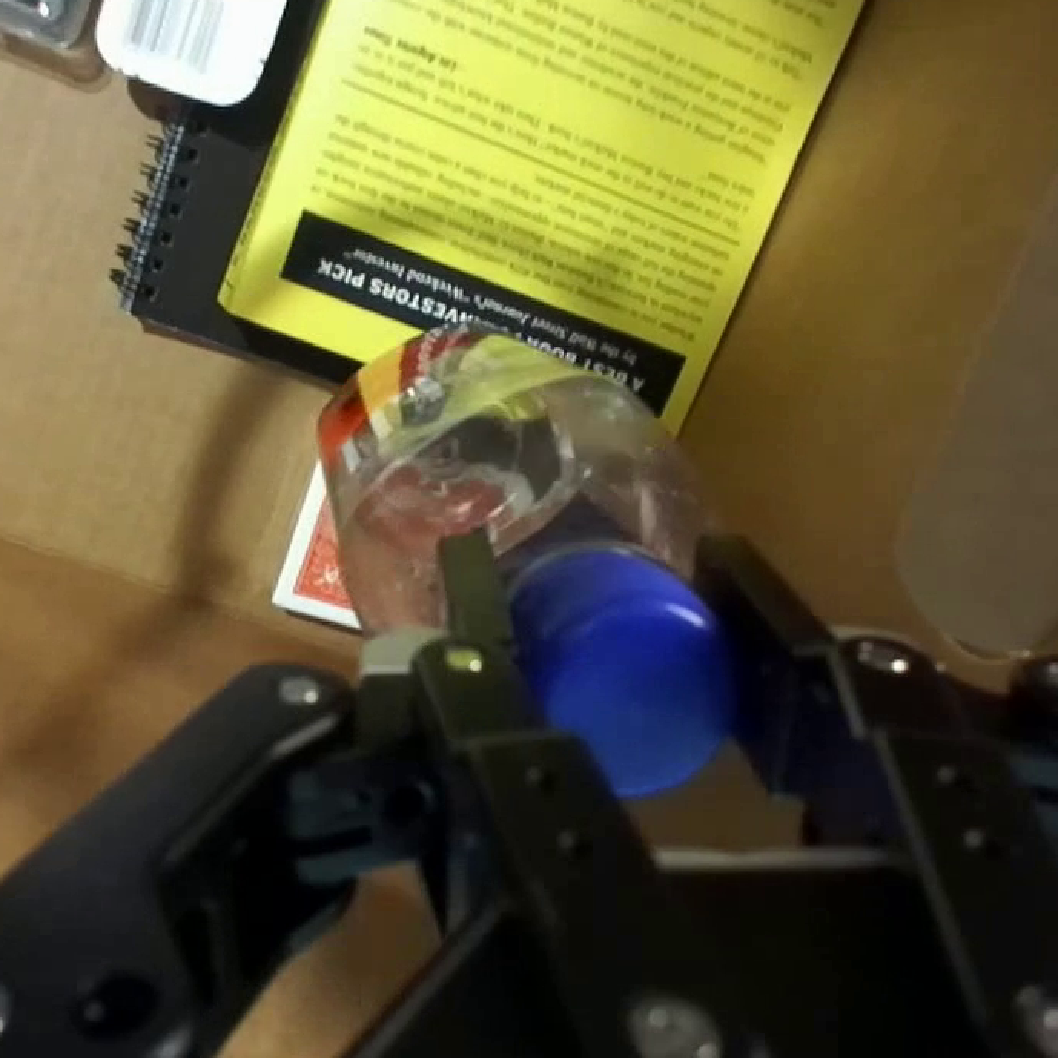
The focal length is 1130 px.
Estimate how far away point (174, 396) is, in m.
0.358
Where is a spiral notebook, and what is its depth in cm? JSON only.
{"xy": [208, 154], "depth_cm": 32.9}
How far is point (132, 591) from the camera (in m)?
0.364
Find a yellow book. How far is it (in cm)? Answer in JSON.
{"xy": [556, 100], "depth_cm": 31.0}
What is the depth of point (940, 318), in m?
0.236
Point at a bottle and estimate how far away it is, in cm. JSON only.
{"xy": [542, 487], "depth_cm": 18.6}
